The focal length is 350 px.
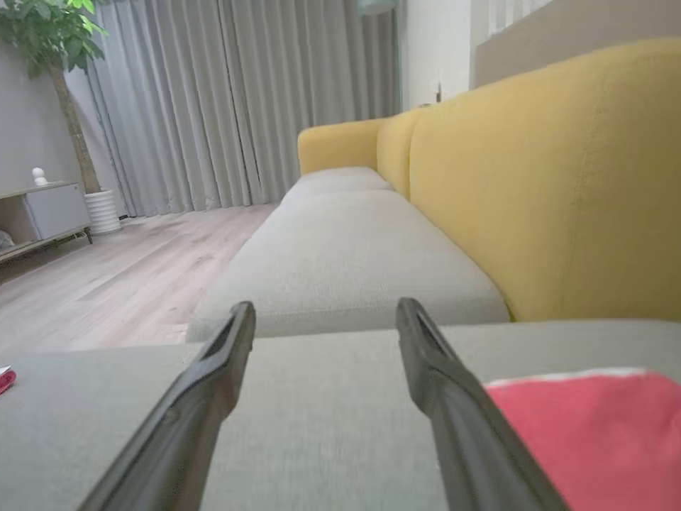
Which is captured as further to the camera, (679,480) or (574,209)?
(574,209)

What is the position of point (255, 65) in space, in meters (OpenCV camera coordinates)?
(-0.784, -1.742, 3.317)

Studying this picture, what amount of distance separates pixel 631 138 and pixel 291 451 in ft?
1.70

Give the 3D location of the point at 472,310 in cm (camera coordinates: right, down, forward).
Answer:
(21.4, 9.0, 57.5)

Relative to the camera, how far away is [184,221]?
319.1 cm

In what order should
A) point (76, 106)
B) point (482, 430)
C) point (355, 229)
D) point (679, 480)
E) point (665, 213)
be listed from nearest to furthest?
point (482, 430)
point (679, 480)
point (665, 213)
point (355, 229)
point (76, 106)

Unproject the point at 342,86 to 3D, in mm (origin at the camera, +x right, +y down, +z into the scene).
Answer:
(11, -1570, 3401)

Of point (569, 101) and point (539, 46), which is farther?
point (539, 46)

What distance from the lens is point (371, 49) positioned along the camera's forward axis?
3.32m

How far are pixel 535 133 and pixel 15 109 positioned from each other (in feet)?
11.32

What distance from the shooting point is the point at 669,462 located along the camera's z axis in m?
0.18

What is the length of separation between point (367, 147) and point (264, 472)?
2.64m

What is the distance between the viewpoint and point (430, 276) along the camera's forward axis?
2.056ft

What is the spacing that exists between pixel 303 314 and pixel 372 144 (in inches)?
90.69

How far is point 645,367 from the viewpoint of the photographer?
0.32 metres

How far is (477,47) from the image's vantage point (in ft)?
5.17

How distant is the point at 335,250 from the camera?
75.7cm

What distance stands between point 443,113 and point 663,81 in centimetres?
70.7

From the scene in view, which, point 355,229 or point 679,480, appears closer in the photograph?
point 679,480

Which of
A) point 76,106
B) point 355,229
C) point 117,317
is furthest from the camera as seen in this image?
point 76,106

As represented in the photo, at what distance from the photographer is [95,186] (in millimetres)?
2930

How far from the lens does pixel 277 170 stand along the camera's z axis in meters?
3.61

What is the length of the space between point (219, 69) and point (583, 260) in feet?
11.85
